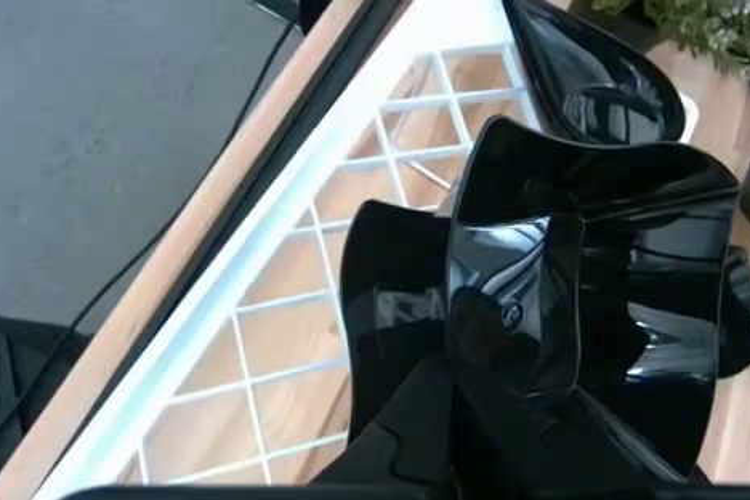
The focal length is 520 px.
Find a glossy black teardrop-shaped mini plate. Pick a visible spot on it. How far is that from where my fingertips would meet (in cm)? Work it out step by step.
Where the fingertips would meet: at (450, 384), depth ≈ 11.0 cm
Glossy black teardrop-shaped mini plate: at (608, 95), depth ≈ 21.2 cm
Forward = object depth − fingertip depth = 21.2 − 11.0 = 10.2 cm
Right of the fingertips ≈ 7.4 cm
Down from the fingertips ≈ -10.0 cm
Straight-line distance = √(forward² + right² + down²) = √(10.2² + 7.4² + (-10.0)²) = 16.1 cm
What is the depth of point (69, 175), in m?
1.14
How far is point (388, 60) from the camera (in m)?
0.21
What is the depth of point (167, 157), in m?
1.20
